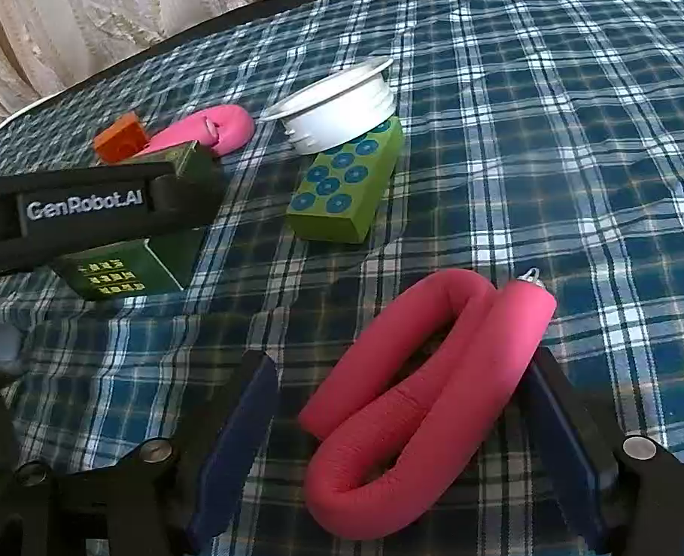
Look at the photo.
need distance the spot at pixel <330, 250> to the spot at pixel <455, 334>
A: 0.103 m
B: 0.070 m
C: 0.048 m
B
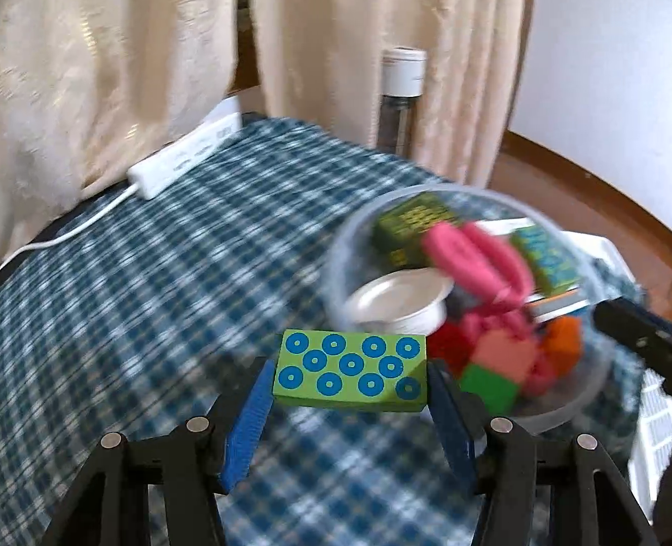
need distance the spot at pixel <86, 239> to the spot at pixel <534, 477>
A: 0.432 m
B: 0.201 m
A
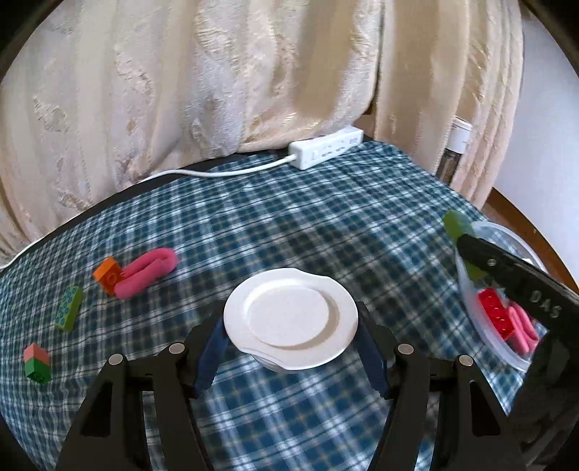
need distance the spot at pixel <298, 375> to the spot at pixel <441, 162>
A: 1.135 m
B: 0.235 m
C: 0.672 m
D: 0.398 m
C
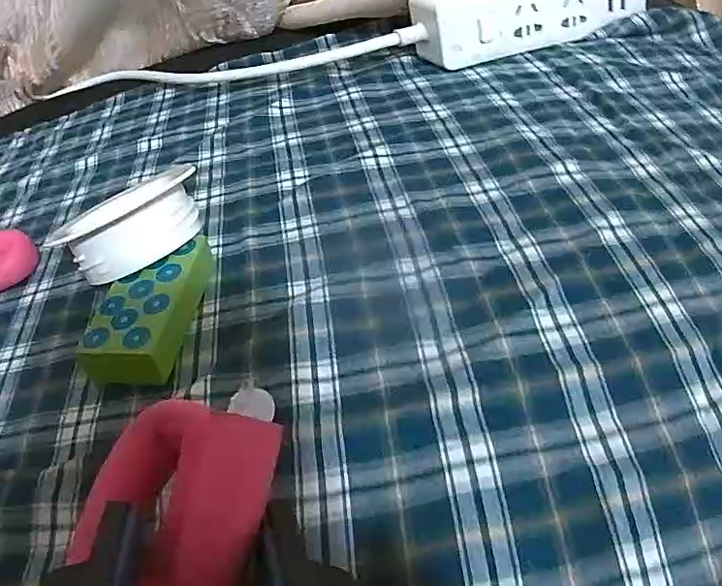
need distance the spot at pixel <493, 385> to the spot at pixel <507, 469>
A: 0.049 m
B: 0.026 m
B
